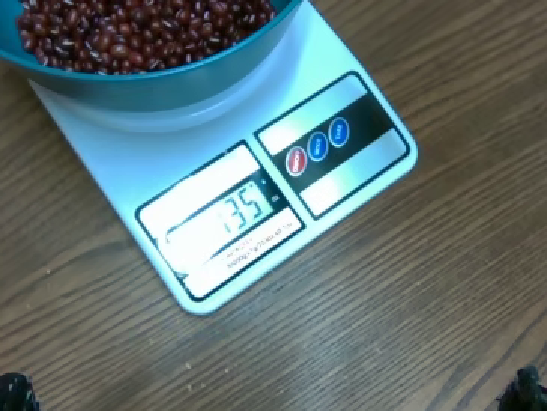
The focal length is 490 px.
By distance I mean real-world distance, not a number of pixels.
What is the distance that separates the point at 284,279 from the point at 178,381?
75mm

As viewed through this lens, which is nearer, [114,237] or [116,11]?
[116,11]

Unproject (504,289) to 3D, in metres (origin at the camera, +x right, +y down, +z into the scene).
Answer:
(0.126, 0.046, 0.264)

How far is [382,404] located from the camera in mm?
243

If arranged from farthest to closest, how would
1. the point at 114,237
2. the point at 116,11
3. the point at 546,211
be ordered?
1. the point at 546,211
2. the point at 114,237
3. the point at 116,11

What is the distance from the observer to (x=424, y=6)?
310 millimetres

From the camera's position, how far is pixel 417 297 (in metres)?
0.26

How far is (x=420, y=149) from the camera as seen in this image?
0.929 ft

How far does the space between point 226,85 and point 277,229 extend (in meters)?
0.07

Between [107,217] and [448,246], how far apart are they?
186mm

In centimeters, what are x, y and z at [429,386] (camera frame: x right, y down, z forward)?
(8.1, 9.3, 24.7)

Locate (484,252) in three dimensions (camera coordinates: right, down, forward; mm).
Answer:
(117, 26, 269)

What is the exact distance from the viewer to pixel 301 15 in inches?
10.81

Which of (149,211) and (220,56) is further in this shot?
(149,211)

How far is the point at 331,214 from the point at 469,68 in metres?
0.13

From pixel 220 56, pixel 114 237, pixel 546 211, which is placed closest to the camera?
pixel 220 56

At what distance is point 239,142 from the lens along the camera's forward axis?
25.4cm

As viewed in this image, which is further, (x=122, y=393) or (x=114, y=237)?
(x=114, y=237)

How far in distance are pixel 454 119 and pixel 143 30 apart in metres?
0.18

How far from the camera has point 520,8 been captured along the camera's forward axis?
0.32 metres

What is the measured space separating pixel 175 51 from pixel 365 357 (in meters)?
0.18

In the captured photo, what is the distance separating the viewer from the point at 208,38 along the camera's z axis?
229mm

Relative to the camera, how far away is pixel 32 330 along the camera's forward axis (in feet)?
0.79
